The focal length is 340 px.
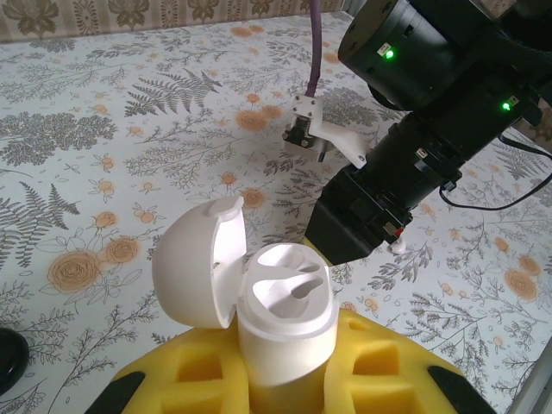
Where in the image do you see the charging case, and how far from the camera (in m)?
[285, 319], 0.063 m

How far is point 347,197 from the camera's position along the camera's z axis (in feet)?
0.84

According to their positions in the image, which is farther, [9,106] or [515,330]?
[9,106]

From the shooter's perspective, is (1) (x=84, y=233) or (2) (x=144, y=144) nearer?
(1) (x=84, y=233)

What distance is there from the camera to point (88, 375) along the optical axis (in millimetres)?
247

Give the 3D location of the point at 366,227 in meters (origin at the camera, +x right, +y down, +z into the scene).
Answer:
(0.067, 0.015, 0.259)

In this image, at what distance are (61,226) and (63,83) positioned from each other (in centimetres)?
23.3

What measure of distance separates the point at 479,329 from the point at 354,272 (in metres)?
0.14

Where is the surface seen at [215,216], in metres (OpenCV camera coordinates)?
(-0.013, 0.002, 0.069)

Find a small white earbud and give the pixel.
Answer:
[398,247]

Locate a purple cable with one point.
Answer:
(315, 52)

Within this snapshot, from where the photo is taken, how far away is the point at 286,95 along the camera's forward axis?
538 mm

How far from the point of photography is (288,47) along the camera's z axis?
642mm

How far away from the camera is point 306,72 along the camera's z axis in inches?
23.63

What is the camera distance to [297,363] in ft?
0.20

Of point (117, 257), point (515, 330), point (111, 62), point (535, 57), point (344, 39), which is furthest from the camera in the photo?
point (111, 62)

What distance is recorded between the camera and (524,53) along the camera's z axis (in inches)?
7.03

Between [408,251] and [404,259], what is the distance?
0.01m

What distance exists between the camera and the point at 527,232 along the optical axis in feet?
1.51

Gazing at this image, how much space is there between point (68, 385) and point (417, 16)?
1.090 feet
